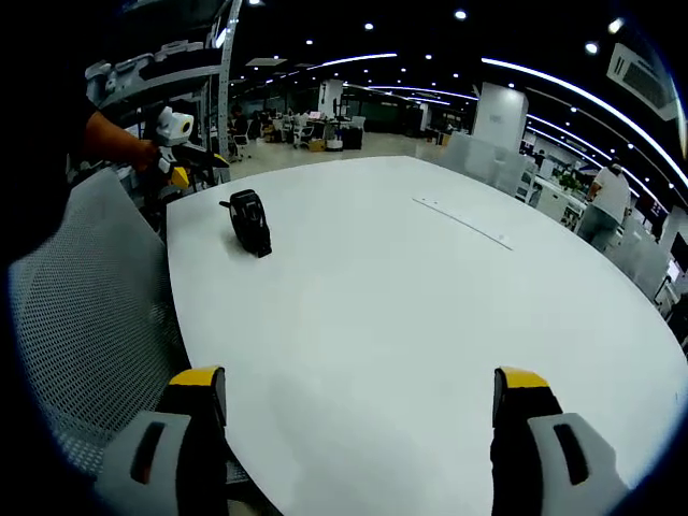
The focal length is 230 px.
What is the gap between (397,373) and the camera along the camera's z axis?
212 mm

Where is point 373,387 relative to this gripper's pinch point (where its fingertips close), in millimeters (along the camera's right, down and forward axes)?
(17, 58, 73)

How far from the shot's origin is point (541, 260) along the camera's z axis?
0.429m

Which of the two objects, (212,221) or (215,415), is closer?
(215,415)

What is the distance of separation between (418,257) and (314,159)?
3.682 m

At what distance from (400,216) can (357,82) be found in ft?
22.160

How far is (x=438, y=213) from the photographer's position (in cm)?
54.6

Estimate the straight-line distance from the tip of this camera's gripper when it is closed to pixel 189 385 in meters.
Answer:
0.094

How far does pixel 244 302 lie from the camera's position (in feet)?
0.871

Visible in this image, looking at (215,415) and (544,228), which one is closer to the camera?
(215,415)

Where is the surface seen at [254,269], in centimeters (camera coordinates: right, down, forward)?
(-14.5, 0.7, 31.6)

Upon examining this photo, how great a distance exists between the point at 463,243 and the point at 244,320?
424 millimetres

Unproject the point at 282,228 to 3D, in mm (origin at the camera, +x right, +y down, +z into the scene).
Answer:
(-132, -68, 414)

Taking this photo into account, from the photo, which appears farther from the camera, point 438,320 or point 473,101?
point 473,101

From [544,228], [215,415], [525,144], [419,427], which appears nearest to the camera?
[215,415]

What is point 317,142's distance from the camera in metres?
3.947

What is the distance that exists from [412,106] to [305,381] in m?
7.076

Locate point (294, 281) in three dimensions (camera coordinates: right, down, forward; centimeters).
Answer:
(-8.0, 2.3, 30.6)

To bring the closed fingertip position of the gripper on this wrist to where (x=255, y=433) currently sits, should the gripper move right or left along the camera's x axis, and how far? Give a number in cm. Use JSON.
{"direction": "left", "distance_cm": 8.9}

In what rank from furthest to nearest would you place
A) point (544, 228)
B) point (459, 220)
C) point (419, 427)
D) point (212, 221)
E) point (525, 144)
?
point (525, 144)
point (544, 228)
point (459, 220)
point (212, 221)
point (419, 427)

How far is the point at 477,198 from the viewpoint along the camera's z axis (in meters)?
0.724

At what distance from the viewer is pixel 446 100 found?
4.847 m

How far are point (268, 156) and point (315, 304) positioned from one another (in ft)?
13.945

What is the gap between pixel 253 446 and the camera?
13.5 cm

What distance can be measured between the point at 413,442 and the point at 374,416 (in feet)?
0.148

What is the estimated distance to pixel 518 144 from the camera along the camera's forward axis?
3.795 meters

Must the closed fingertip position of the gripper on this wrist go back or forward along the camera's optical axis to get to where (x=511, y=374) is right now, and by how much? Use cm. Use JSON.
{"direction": "back", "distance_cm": 3.6}
